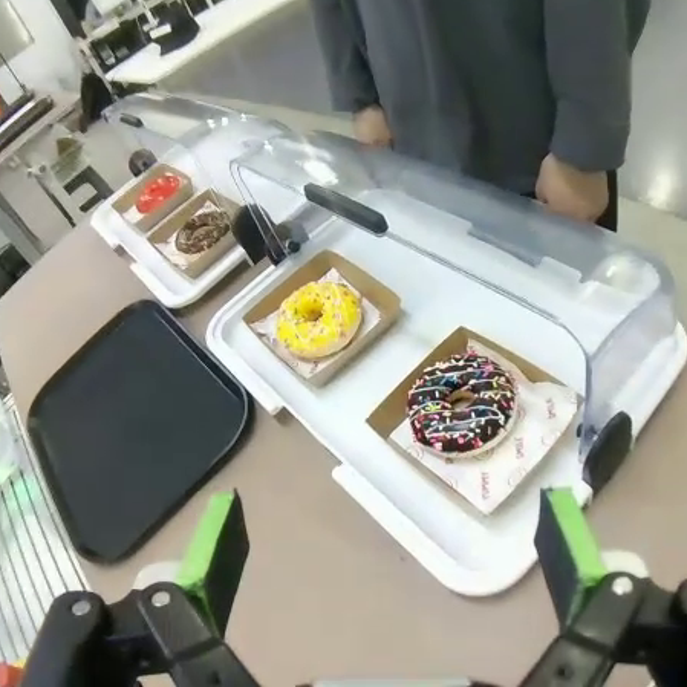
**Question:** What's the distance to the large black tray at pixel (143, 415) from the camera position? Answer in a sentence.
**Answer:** Seen from the camera, the large black tray at pixel (143, 415) lies at a depth of 61.8 centimeters.

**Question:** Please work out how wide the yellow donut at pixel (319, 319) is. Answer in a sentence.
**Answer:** The width of the yellow donut at pixel (319, 319) is 9.0 centimeters.

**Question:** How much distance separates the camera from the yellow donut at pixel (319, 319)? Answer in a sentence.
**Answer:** From the viewpoint of this photo, the yellow donut at pixel (319, 319) is 60.0 centimeters away.

